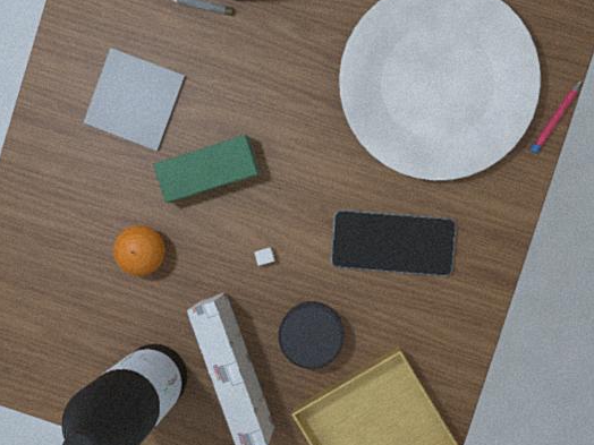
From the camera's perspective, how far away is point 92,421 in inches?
32.13

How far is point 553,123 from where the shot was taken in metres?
1.039

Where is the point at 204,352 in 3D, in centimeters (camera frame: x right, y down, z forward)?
(-11.4, 16.0, 99.9)

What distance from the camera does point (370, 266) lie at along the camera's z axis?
1.063 metres

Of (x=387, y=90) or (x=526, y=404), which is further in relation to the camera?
(x=526, y=404)

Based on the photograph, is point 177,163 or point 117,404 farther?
point 177,163

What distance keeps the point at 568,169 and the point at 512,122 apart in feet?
2.939

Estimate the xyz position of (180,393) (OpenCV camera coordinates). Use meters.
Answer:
(-0.152, 0.224, 1.066)

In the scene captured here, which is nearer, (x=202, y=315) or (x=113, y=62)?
(x=202, y=315)

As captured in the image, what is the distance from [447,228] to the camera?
1054 mm

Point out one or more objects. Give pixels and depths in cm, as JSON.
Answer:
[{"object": "tray", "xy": [376, 427], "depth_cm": 107.5}, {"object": "pen", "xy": [554, 119], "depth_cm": 103.8}, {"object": "block", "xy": [206, 169], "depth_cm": 104.1}, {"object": "plate", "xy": [440, 79], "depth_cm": 105.2}]

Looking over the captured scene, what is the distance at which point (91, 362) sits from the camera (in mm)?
1102

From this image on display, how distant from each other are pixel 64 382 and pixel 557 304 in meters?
1.198

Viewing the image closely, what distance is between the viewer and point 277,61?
1069 mm

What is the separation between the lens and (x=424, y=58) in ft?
3.451

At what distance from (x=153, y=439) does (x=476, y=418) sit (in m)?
1.019

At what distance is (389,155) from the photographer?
3.428 ft

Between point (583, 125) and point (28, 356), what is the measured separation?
4.361 ft
